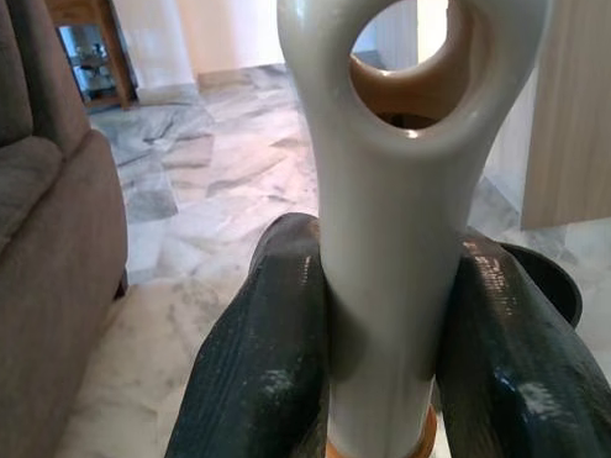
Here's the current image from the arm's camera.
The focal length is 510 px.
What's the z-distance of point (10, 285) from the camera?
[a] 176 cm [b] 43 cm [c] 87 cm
c
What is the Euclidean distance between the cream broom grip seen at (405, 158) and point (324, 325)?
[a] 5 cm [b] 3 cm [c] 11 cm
b
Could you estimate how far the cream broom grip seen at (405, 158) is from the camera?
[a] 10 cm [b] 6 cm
b
